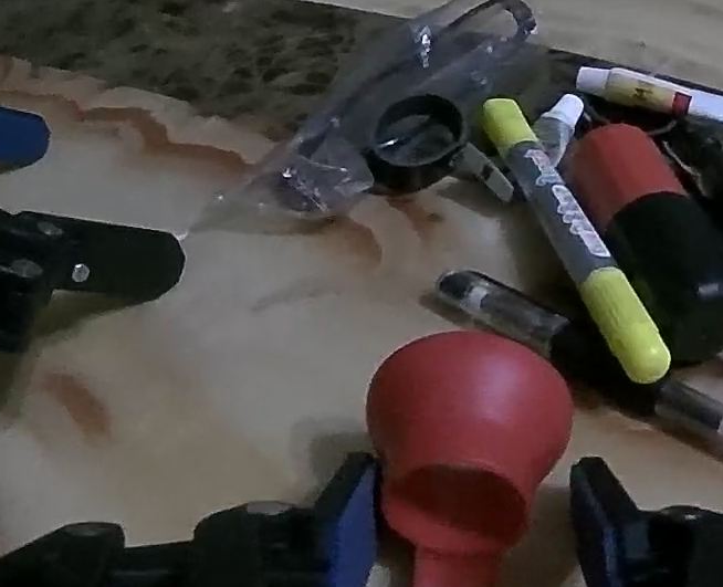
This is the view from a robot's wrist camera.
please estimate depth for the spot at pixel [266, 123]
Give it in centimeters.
30.2cm

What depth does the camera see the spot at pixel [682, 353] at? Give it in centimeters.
18.3cm

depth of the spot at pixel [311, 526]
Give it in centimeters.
10.6cm

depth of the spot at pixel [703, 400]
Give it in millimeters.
176mm

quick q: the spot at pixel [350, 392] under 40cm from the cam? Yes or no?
Yes

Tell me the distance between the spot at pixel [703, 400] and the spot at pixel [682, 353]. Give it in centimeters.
1.3cm

